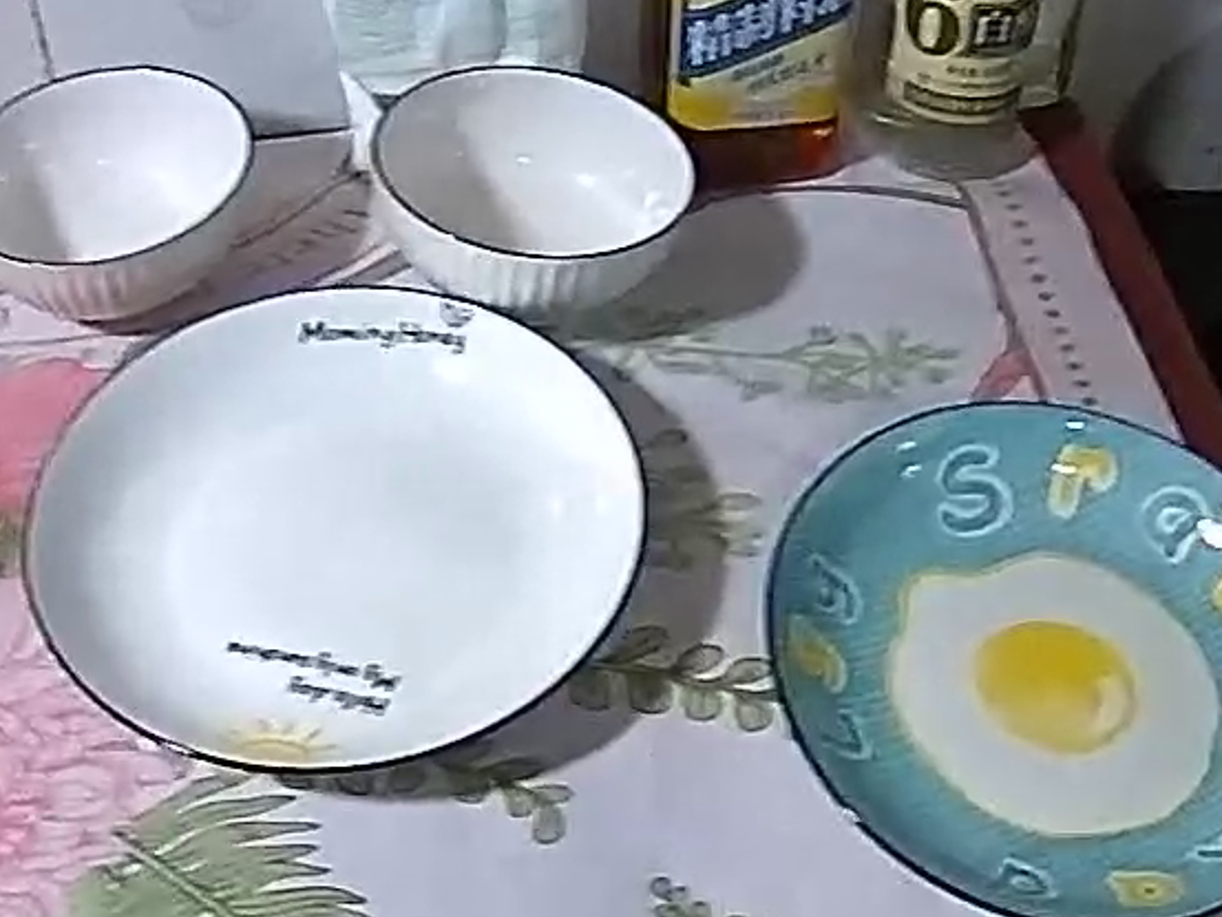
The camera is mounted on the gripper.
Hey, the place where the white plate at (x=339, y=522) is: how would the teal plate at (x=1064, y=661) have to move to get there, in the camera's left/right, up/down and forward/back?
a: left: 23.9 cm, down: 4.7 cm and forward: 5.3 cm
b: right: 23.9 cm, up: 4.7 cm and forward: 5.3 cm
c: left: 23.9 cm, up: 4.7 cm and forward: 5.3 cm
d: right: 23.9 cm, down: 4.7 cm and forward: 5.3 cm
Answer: c
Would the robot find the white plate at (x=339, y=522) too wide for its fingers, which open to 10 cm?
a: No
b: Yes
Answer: b
